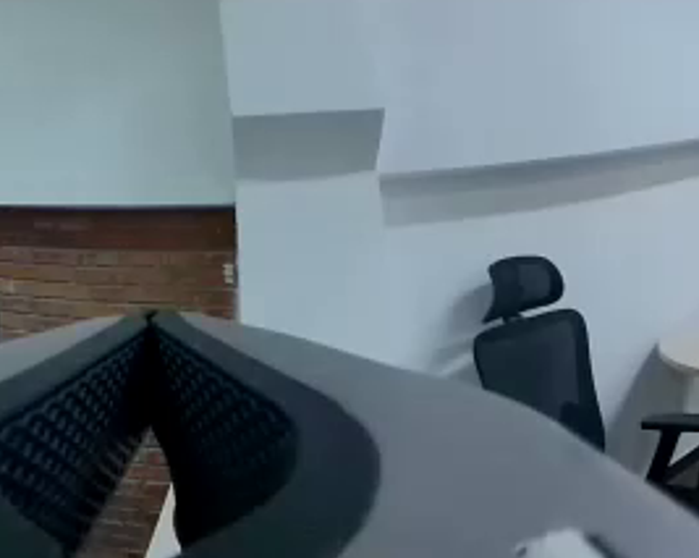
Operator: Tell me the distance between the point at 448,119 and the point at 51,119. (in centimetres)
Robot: Around 129.8 centimetres.
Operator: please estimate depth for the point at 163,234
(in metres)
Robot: Around 1.192 metres.
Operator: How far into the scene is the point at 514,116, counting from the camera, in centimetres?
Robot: Around 134.7 centimetres.
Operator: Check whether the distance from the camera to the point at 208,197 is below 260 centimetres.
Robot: Yes.
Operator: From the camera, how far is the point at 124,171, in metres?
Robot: Around 1.015 metres.
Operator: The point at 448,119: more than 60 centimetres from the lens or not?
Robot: Yes.
